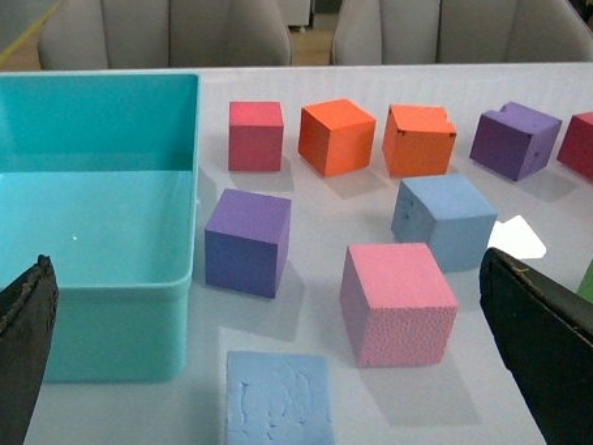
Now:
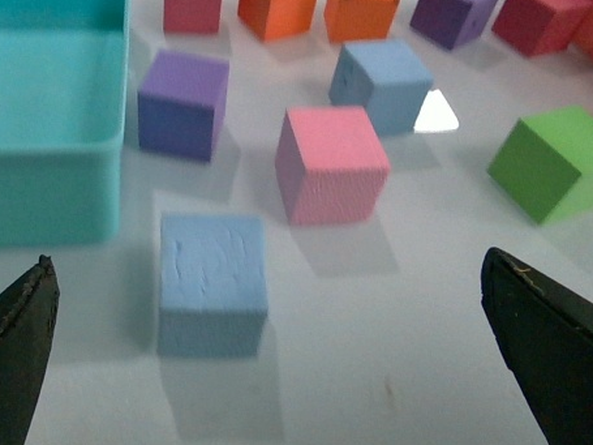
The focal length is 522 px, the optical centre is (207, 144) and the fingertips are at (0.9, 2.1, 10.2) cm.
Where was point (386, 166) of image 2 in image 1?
[453, 305]
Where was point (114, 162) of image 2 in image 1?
[182, 299]
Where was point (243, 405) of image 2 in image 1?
out of view
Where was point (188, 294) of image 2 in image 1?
[253, 438]
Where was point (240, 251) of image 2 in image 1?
[306, 393]
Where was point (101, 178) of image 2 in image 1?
[169, 315]
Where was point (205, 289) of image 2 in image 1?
[271, 433]
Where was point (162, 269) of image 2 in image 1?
[228, 411]
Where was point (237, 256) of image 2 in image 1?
[303, 398]
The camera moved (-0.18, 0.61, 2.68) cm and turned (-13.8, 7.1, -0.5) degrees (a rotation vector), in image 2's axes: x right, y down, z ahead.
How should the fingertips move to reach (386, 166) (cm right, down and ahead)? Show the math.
Match in image 1: (453, 305)
Lens distortion: small, but there's too little parallax to triangulate reliably
Estimated depth ≈ 33.9 cm
Right of the camera = (x - centre x) × depth / focal length = (386 - 207) × 33.9 / 522 = 11.6 cm
Down from the camera = (y - centre y) × depth / focal length = (166 - 144) × 33.9 / 522 = 1.4 cm
Offset = (right, down, depth) - fingertips = (11.6, 1.4, 33.9) - (0.9, 2.1, 10.2) = (10.7, -0.7, 23.7) cm
Is that point where the fingertips would close? no
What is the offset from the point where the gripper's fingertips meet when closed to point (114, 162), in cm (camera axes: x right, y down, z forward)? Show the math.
Match in image 1: (182, 299)
Lens distortion: small
Corrected for the turn = (182, 299) rotated by (13.8, -7.1, 0.5) degrees = (118, 169)
Shift in y = 169 - 162 = 7 px, too small to triangulate
Estimated depth ≈ 29.2 cm
Right of the camera = (x - centre x) × depth / focal length = (114 - 207) × 29.2 / 522 = -5.2 cm
Down from the camera = (y - centre y) × depth / focal length = (162 - 144) × 29.2 / 522 = 1.0 cm
Offset = (right, down, depth) - fingertips = (-5.2, 1.0, 29.2) - (0.9, 2.1, 10.2) = (-6.1, -1.1, 19.0) cm
Is that point where the fingertips would close? no
